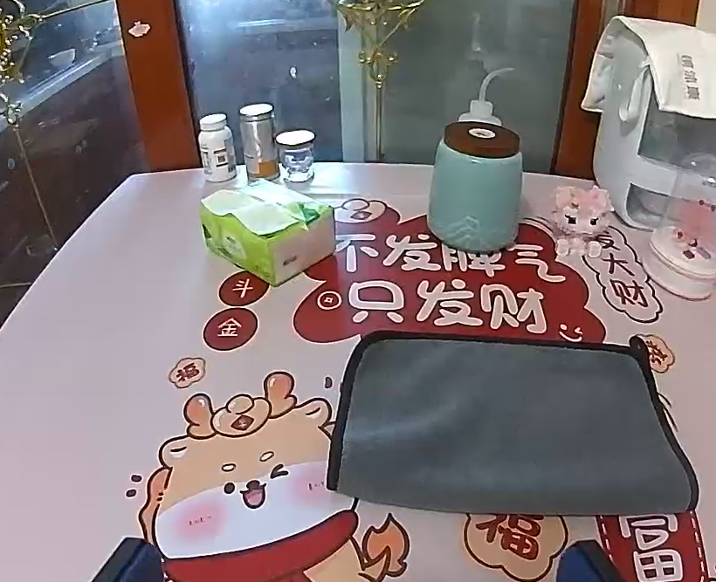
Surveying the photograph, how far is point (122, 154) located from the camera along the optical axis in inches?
36.85

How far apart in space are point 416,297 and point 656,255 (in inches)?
12.37

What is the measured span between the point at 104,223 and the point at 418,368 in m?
0.540

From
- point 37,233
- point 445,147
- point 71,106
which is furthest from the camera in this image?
point 37,233

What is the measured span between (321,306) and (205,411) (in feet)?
0.561

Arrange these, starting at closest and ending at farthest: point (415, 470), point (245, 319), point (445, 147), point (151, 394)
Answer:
point (415, 470), point (151, 394), point (245, 319), point (445, 147)

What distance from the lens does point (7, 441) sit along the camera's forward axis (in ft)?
1.400

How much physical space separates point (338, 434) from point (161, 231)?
446mm

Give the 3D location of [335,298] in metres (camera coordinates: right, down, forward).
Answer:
(-0.024, 0.008, 0.574)

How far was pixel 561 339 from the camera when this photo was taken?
52.1cm

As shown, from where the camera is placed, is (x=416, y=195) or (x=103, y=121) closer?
(x=416, y=195)

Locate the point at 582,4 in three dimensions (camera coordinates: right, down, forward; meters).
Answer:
(0.332, -0.454, 0.685)

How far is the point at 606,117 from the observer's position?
0.708 meters

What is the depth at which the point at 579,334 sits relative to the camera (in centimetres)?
52.7

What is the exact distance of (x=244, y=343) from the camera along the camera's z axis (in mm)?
521

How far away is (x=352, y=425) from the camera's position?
0.414 m

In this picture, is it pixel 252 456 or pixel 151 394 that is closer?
pixel 252 456

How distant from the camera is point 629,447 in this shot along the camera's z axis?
15.42 inches

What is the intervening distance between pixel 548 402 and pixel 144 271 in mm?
488

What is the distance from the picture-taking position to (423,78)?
812mm

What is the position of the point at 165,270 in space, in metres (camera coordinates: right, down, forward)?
(-0.234, -0.031, 0.630)

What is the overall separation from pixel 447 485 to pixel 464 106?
658 millimetres

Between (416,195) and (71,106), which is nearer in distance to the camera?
(416,195)
